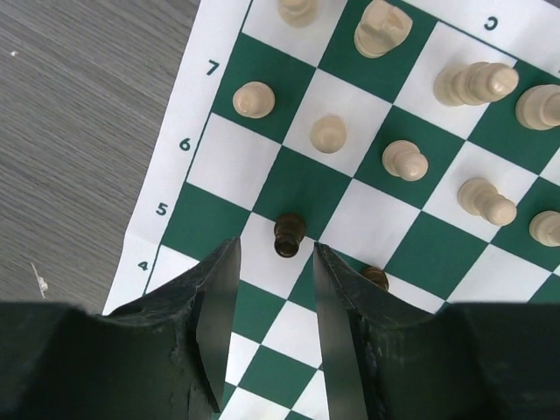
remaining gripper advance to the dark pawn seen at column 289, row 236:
0.2 inches
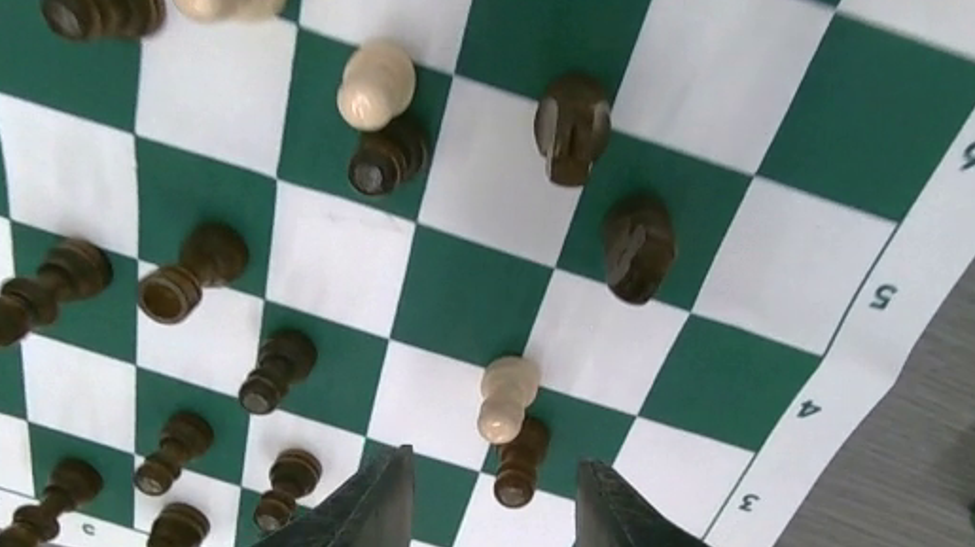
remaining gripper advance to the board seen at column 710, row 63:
2.9 inches
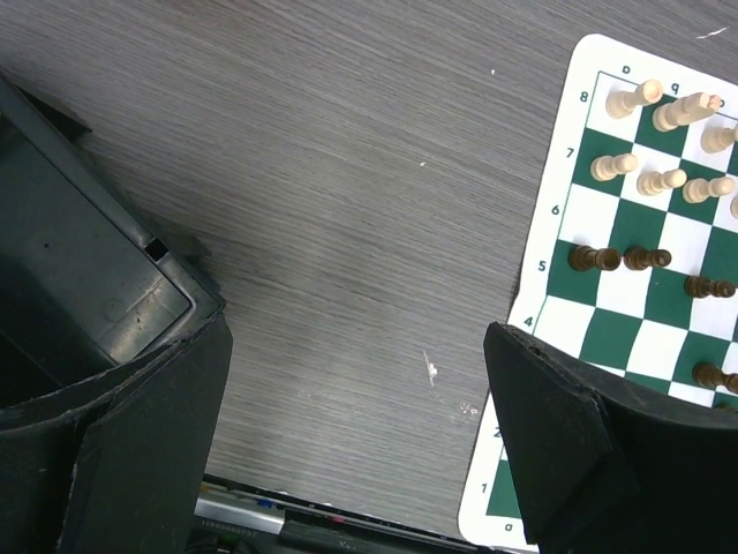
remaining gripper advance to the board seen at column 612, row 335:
3.1 inches
